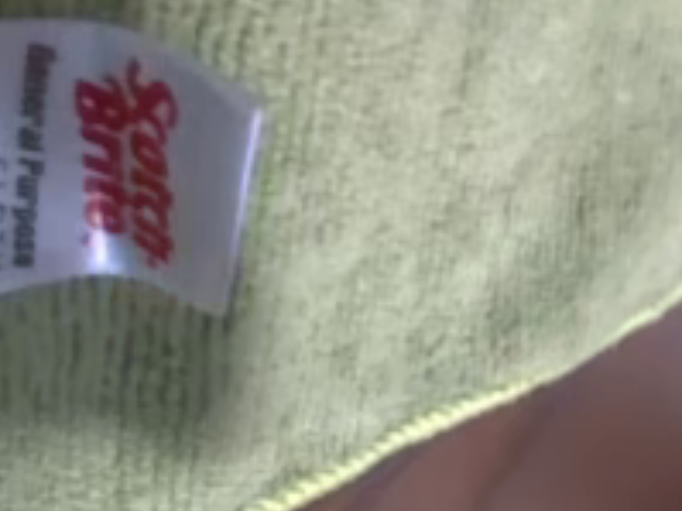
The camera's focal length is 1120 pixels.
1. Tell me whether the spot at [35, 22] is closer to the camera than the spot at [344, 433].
Yes
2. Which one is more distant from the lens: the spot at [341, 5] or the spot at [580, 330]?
It's the spot at [580, 330].
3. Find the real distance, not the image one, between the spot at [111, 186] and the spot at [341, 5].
It's about 3 cm.
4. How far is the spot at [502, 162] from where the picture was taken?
Depth: 14 cm.
